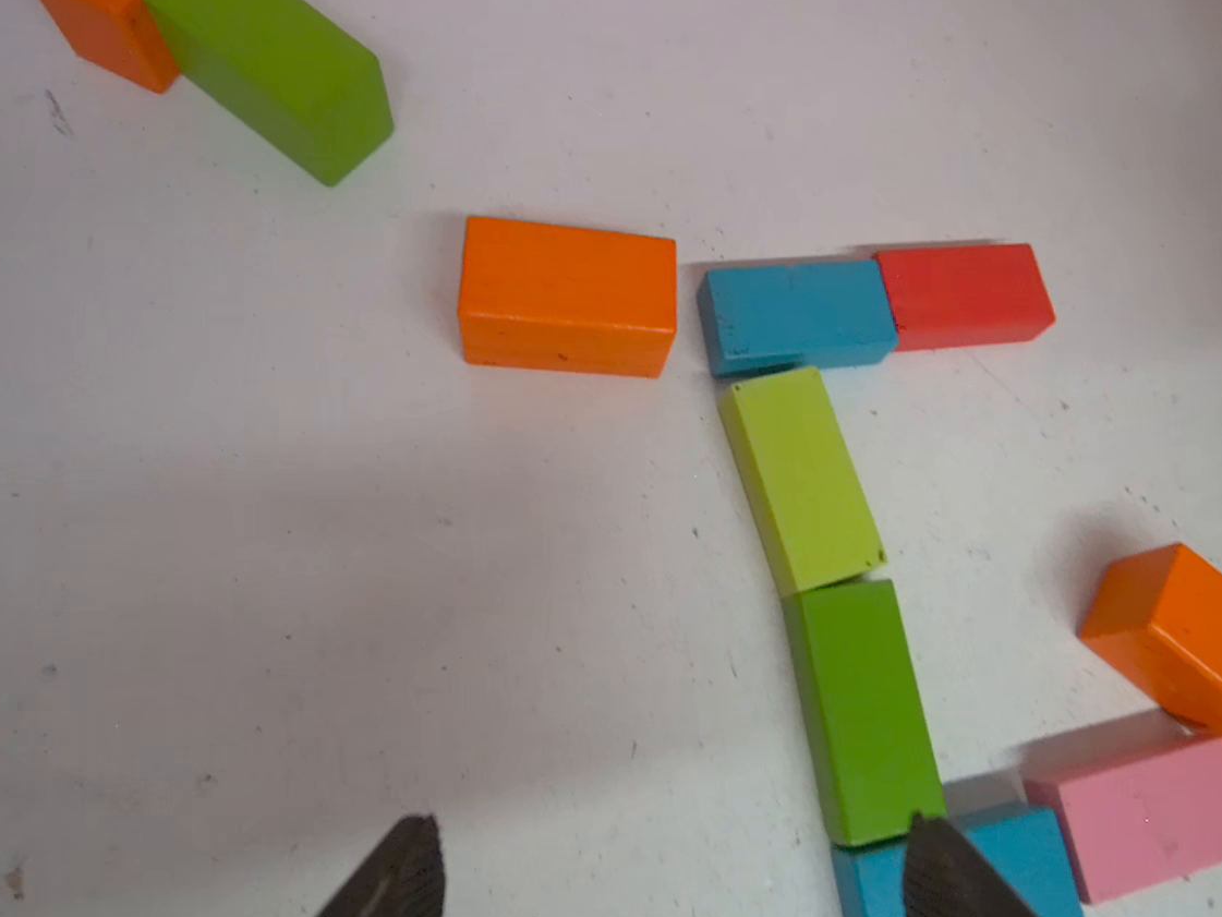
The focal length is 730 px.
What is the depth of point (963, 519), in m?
0.23
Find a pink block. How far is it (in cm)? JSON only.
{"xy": [1160, 815], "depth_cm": 19.9}
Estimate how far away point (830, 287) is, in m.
0.23
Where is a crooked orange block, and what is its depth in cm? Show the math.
Location: (565, 297)
Edges: (461, 289), (676, 306)
Span in pixels = √((676 - 461)² + (306 - 289)²) = 216 px
True span ≈ 5.8 cm
Distance from the camera = focal length · true span / span in pixels = 730 · 5.8 / 216 = 19.6 cm
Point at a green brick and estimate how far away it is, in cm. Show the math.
Location: (266, 56)
Edges: (229, 110), (310, 6)
Span in pixels = √((310 - 229)² + (110 - 6)²) = 132 px
True span ≈ 3.9 cm
Distance from the camera = focal length · true span / span in pixels = 730 · 3.9 / 132 = 21.6 cm
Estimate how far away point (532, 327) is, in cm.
20.0
